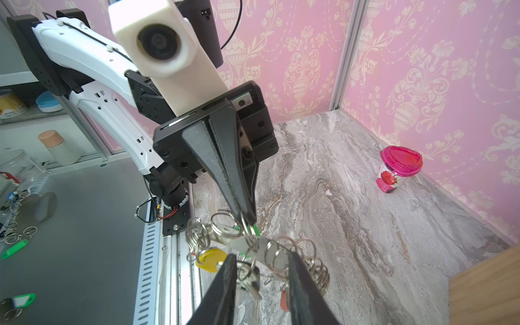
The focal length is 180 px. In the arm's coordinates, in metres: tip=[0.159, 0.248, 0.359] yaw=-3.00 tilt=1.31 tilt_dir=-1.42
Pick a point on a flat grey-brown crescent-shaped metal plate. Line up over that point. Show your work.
Flat grey-brown crescent-shaped metal plate: at (244, 245)
Spot straight below the gripper: below the picture
Error right in the picture ≈ -0.008 m
Error up in the picture ≈ 0.011 m
Picture right, in the arm's axes = (cos(yaw), sin(yaw)) = (cos(-3.00), sin(-3.00)) = (-0.990, -0.141)
Picture up, in the arm's axes = (-sin(yaw), cos(yaw)) = (0.141, -0.990)
Move = error right × picture right + error up × picture up = -0.008 × (-0.990, -0.141) + 0.011 × (0.141, -0.990) = (0.009, -0.010) m
Goal = tip + move = (0.159, 0.248) + (0.009, -0.010) = (0.168, 0.238) m
Length of the move = √(0.009² + (-0.010)²) = 0.013 m
Lined up to begin with (within 0.02 m)? 0.013 < 0.02, so yes
